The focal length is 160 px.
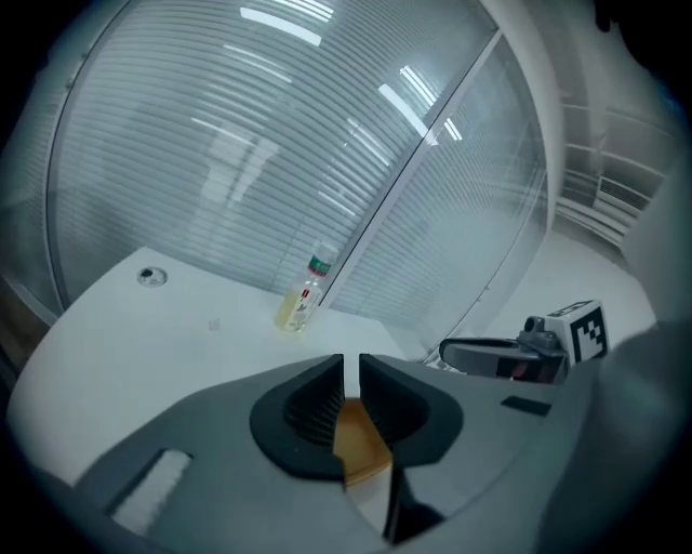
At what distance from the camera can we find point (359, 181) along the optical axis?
15.28 inches

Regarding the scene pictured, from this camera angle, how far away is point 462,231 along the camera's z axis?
60.5cm

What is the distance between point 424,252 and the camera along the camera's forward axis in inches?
23.29

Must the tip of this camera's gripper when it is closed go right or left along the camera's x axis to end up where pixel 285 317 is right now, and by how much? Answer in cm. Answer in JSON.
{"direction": "left", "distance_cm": 13.2}

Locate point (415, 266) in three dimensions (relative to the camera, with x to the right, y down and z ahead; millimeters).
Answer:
(269, -39, 611)

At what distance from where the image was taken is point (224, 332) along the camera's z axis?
240mm

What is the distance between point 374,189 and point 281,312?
38.9 centimetres

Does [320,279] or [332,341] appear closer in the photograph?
[320,279]

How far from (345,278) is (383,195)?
0.258 meters

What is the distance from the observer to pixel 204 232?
0.307 m

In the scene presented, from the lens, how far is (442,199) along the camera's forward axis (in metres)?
0.498

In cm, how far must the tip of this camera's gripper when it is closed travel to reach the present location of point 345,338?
33.7

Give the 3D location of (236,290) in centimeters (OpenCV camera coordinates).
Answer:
(-25.9, 3.2, 33.9)

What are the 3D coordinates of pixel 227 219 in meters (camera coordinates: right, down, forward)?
(-0.277, -0.134, 0.318)

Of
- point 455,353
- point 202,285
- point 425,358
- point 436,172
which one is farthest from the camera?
point 425,358

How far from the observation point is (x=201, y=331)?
0.691 feet

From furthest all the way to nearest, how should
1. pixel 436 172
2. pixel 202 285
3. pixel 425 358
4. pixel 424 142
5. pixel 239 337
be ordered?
pixel 425 358 > pixel 436 172 > pixel 424 142 > pixel 202 285 > pixel 239 337

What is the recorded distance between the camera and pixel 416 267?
61.7 centimetres

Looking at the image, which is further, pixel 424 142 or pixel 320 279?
pixel 424 142

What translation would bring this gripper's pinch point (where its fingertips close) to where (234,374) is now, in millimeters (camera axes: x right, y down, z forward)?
(-178, 95, 85)

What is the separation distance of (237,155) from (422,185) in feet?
1.661

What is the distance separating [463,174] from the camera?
1.539 ft

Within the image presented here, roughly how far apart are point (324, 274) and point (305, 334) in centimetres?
15.8

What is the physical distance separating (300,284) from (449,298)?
0.842 m

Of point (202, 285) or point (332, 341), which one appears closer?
point (202, 285)

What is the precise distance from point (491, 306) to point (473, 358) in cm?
158.0

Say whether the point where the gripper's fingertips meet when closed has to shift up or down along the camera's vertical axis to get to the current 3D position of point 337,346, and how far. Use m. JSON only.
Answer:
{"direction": "down", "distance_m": 0.120}
